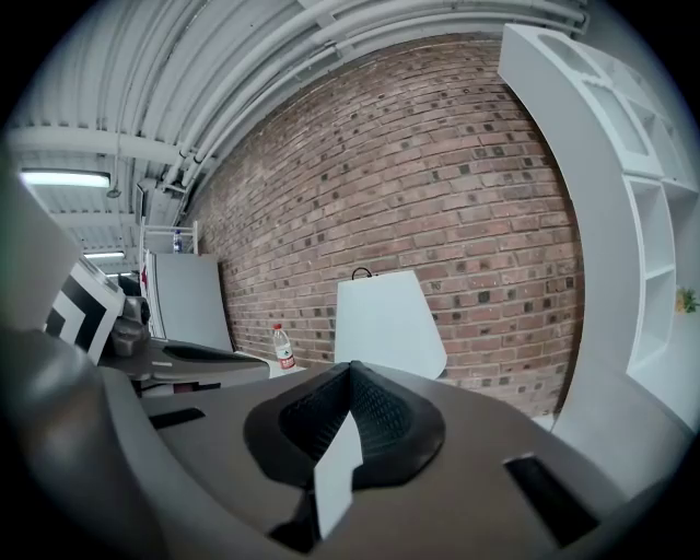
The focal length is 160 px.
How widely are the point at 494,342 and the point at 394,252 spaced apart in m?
0.506

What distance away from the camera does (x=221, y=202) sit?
117.7 centimetres

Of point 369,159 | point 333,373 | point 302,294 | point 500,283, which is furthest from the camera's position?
point 302,294

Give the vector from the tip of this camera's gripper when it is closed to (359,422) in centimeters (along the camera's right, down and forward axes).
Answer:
(1.2, 3.8, -2.0)

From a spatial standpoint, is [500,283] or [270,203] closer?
[500,283]

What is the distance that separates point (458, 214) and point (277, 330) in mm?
808

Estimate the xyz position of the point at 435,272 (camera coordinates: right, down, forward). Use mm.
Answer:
(300, -27, 547)

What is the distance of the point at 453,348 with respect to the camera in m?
0.533

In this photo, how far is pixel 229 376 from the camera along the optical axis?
8.8 cm

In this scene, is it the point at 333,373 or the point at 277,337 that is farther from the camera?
the point at 277,337

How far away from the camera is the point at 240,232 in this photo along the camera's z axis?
1.041 metres

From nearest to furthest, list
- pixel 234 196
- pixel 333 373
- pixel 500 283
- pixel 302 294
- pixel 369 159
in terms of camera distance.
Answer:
pixel 333 373 → pixel 500 283 → pixel 369 159 → pixel 302 294 → pixel 234 196

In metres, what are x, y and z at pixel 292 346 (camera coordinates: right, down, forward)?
(-0.335, 0.377, 0.885)

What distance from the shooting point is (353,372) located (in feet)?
0.325

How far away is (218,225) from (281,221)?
0.903 metres

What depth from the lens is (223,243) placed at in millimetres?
1168

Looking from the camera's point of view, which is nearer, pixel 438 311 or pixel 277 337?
pixel 438 311

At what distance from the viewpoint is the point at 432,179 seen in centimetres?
51.5

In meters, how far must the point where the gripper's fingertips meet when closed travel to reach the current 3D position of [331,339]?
0.697

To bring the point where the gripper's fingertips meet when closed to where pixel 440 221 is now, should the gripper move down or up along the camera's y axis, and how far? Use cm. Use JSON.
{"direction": "up", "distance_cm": 26.1}

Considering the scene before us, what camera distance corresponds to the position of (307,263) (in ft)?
2.570

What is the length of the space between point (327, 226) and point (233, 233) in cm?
88.2

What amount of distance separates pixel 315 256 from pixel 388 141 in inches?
23.72

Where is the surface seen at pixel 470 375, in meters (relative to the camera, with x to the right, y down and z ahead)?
(0.462, 0.367, 0.504)

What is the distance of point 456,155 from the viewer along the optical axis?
46.4 cm

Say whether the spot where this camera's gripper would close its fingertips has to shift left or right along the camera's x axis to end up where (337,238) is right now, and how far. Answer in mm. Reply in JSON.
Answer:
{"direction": "left", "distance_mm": 52}

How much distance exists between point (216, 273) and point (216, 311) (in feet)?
0.961
